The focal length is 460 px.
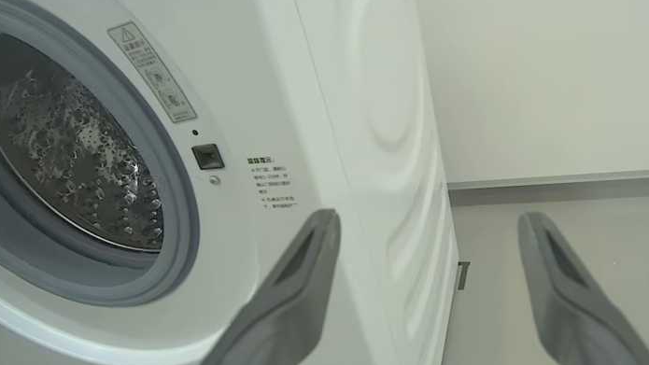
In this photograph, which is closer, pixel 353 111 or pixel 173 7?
pixel 173 7

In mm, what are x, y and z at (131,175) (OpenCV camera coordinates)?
(-278, -10, 728)

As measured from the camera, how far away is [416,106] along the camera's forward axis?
24.60 inches

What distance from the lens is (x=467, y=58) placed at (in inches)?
32.69

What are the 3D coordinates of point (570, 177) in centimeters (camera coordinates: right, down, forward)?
(50.5, -1.0, 88.7)

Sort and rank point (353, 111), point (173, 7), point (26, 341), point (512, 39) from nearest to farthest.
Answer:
point (173, 7) → point (353, 111) → point (26, 341) → point (512, 39)

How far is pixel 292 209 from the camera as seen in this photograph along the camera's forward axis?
14.16 inches

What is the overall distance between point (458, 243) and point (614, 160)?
357 mm

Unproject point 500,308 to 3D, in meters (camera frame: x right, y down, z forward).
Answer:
(0.291, 0.213, 0.738)

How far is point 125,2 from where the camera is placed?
317 mm

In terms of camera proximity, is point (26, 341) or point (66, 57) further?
point (26, 341)

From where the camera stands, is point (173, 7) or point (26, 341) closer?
point (173, 7)

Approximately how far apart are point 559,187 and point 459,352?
0.525 meters

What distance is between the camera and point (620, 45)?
73.6 cm

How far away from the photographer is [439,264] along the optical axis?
696 mm

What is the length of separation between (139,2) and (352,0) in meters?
0.192

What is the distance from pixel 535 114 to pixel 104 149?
73.2 centimetres

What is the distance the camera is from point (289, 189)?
0.351 m

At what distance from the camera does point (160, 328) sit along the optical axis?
52.1cm

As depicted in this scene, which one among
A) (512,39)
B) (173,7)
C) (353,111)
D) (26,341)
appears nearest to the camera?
(173,7)

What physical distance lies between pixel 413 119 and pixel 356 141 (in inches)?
8.30

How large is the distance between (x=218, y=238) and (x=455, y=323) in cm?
48.0

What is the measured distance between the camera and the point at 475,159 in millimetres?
926
